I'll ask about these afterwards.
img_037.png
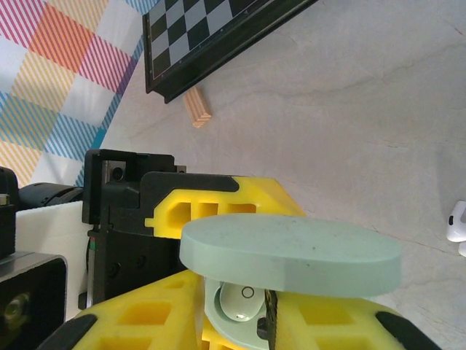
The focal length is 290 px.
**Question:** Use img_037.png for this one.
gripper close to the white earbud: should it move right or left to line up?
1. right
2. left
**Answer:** 1

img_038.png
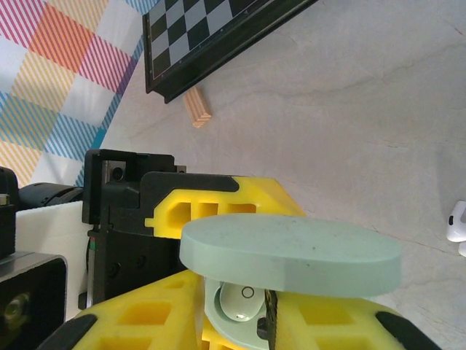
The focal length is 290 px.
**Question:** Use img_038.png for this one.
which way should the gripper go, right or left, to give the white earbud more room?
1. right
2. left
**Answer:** 2

